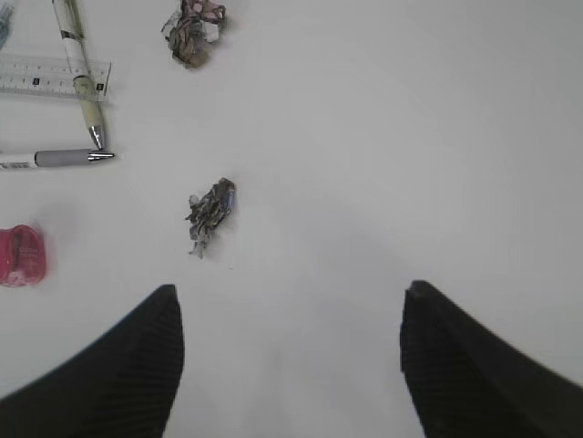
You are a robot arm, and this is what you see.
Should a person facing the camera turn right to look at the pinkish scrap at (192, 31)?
Yes
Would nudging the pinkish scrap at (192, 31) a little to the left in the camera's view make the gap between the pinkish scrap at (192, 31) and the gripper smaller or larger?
Larger
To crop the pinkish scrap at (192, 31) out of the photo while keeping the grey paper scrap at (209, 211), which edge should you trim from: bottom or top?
Top
